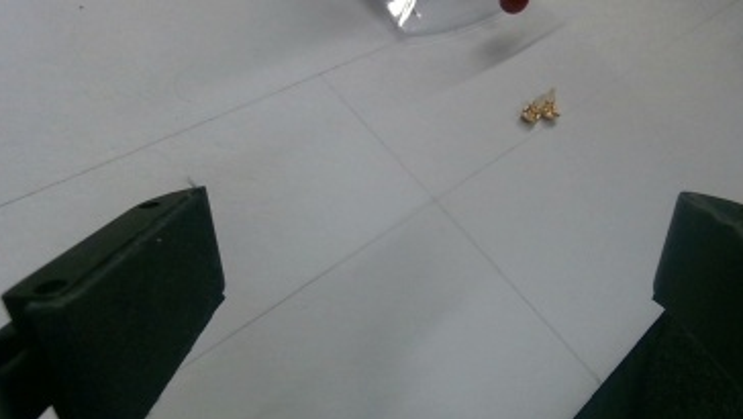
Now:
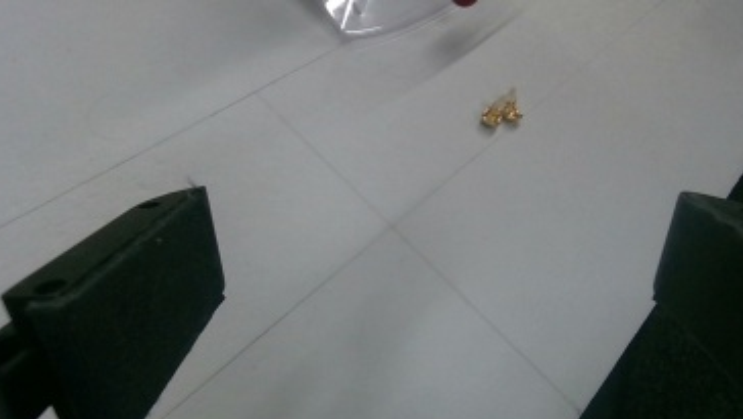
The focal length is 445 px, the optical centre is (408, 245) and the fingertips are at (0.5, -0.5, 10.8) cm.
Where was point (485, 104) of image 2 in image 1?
[525, 101]
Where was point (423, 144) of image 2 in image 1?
[467, 131]
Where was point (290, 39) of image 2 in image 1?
[352, 33]
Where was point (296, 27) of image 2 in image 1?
[358, 23]
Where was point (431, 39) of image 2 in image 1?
[478, 42]
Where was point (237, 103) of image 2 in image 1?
[303, 82]
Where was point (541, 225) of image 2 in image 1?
[572, 214]
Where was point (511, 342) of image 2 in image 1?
[544, 318]
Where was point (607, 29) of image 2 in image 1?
[643, 46]
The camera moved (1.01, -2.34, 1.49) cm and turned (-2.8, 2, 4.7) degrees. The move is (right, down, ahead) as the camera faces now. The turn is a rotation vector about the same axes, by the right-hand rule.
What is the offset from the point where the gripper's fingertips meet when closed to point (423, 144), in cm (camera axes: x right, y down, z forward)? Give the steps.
In image 1: (467, 131)
Lens distortion: small
Without the rotation = (467, 131) rotated by (2.8, -2, -4.7) degrees = (441, 104)
Parallax in y = 104 - 144 = -40 px
Pixels from centre = 104 - 245 = -141 px
Depth = (focal length × move down - pixels from centre × move ahead) / parallax = (445 × (-2.34) - (-141) × 1.49) / (-40) = (-1041.3 - (-210.09)) / (-40) = -831.21 / (-40) = 20.8 cm
Right of the camera = (x - centre x) × depth / focal length = (423 - 408) × 20.8 / 445 = 0.7 cm
Down from the camera = (y - centre y) × depth / focal length = (144 - 245) × 20.8 / 445 = -4.7 cm
From the fingertips = (right, down, depth) - fingertips = (0.7, -4.7, 20.8) - (0.5, -0.5, 10.8) = (0.2, -4.2, 10.0) cm
Would the fingertips close on that exact spot? no
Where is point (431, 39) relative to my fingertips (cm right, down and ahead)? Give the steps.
In image 1: (478, 42)
Lens distortion: small
Without the rotation = (478, 42) rotated by (2.8, -2, -4.7) degrees = (446, 11)
Parallax in y = 11 - 39 = -28 px
Pixels from centre = 11 - 245 = -234 px
Depth = (focal length × move down - pixels from centre × move ahead) / parallax = (445 × (-2.34) - (-234) × 1.49) / (-28) = (-1041.3 - (-348.66)) / (-28) = -692.64 / (-28) = 24.7 cm
Right of the camera = (x - centre x) × depth / focal length = (431 - 408) × 24.7 / 445 = 1.3 cm
Down from the camera = (y - centre y) × depth / focal length = (39 - 245) × 24.7 / 445 = -11.4 cm
From the fingertips = (right, down, depth) - fingertips = (1.3, -11.4, 24.7) - (0.5, -0.5, 10.8) = (0.8, -10.9, 13.9) cm
Would the fingertips close on that exact spot? no
